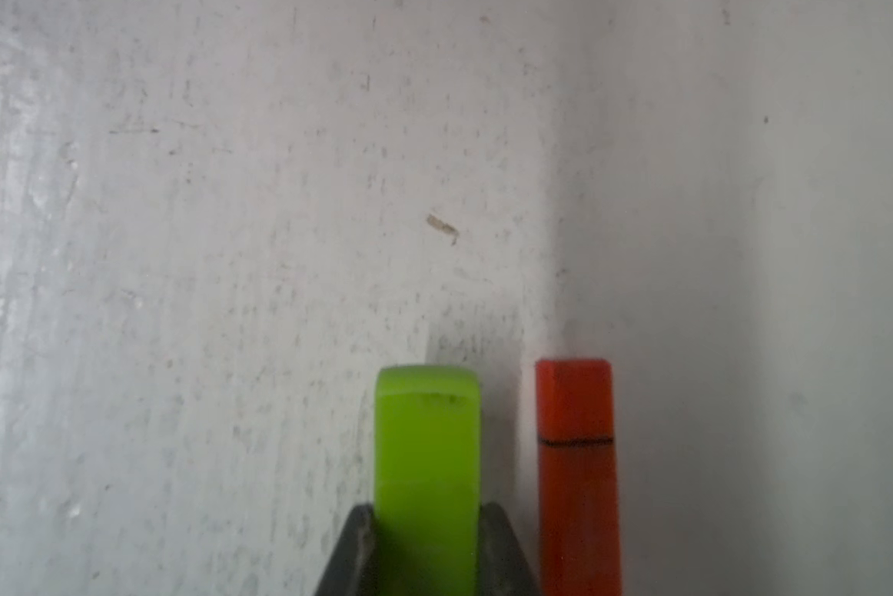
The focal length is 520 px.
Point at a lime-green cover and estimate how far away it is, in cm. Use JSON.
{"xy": [429, 500], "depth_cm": 8.9}
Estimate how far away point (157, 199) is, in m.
0.109
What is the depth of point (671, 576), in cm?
12.5
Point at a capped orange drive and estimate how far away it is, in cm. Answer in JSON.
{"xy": [578, 500], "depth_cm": 11.4}
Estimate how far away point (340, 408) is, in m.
0.112
